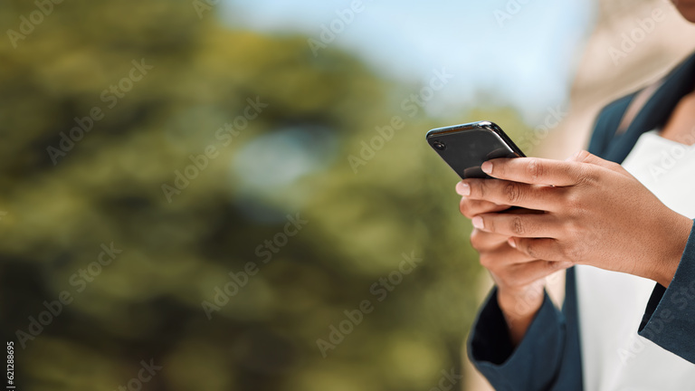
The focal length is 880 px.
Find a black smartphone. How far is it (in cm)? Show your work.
Location: (471, 147)
Edge pixels: (427, 142), (524, 154)
Span in the image = sqrt((524 - 427)^2 + (154 - 142)^2) = 98 px
True span ≈ 7.7 cm
Depth = focal length * true span / span in the image = 880 * 7.7 / 98 = 69.1 cm
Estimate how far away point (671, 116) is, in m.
0.980
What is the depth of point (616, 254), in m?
0.665
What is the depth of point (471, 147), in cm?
69.2
